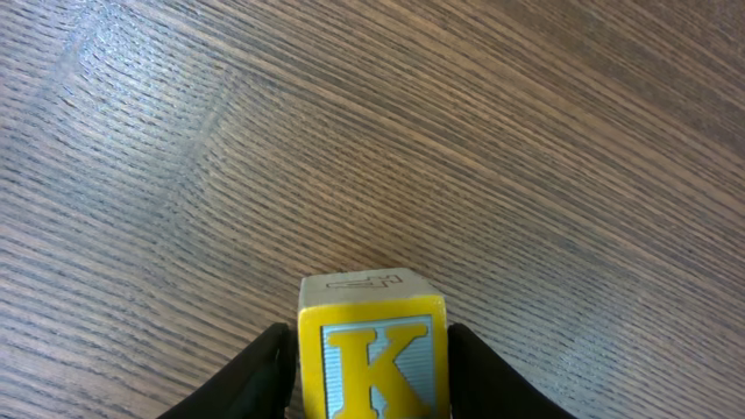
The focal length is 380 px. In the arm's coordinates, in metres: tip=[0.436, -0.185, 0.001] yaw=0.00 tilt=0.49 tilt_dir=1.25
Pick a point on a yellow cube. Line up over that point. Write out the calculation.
Yellow cube: pixel (370, 312)
Where the gripper would land: (369, 343)
Gap right in the picture ≈ -0.004 m
Gap up in the picture ≈ 0.015 m
Picture right, in the arm's axes = (cos(yaw), sin(yaw)) = (cos(0.00), sin(0.00)) = (1.000, 0.000)
Picture up, in the arm's axes = (-sin(yaw), cos(yaw)) = (0.000, 1.000)
Move = gap right * picture right + gap up * picture up = -0.004 * (1.000, 0.000) + 0.015 * (0.000, 1.000) = (-0.004, 0.015) m
New position = tip + move = (0.436, -0.185) + (-0.004, 0.015) = (0.432, -0.170) m
Distance to move = sqrt((-0.004)^2 + 0.015^2) = 0.016 m
Lined up to begin with (within 0.02 m)? 0.016 < 0.02, so yes
